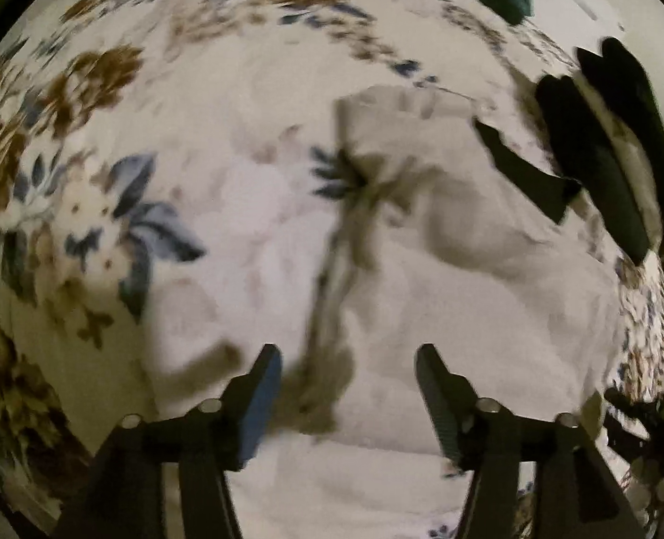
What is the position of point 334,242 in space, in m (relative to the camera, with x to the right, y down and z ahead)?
(0.002, -0.018, 0.196)

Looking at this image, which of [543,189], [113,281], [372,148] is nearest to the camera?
[113,281]

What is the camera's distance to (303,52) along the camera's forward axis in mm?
242

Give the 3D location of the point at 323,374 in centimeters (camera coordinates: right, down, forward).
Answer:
(-0.6, 6.5, 17.1)

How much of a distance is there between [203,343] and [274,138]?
154 millimetres

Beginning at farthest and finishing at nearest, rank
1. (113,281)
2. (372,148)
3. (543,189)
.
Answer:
(543,189)
(372,148)
(113,281)

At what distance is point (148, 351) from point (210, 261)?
7.1 centimetres

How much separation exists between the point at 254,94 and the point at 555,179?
368 millimetres

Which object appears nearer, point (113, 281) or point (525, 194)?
point (113, 281)

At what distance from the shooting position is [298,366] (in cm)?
17.4

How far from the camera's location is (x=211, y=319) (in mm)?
167

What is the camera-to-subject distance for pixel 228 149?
0.191 meters

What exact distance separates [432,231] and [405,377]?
0.366 ft

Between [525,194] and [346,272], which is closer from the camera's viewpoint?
[346,272]

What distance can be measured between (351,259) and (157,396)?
0.512ft

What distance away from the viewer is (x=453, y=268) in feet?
0.699

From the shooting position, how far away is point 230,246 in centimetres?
17.9

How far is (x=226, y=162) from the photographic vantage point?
0.188 meters

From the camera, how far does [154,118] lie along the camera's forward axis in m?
0.183

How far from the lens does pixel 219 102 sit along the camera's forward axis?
199 millimetres

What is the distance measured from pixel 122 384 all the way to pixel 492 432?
19.9cm

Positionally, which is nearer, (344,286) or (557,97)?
(344,286)

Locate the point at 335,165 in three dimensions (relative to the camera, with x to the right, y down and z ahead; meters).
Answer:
(0.002, -0.079, 0.210)
